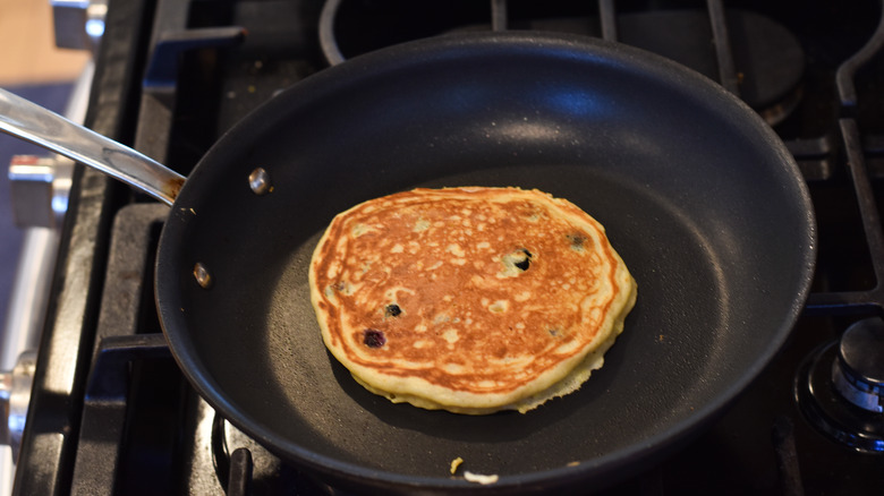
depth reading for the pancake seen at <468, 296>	0.547 m
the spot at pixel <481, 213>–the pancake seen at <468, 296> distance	0.050 m
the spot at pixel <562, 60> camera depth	0.607 m
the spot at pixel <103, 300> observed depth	0.571 m
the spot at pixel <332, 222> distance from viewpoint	0.586 m
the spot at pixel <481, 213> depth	0.580 m
